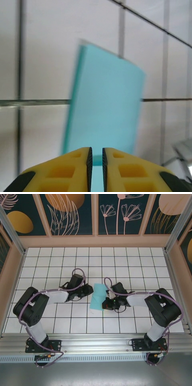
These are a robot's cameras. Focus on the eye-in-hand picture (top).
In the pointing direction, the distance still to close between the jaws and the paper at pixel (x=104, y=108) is 2.5 inches.
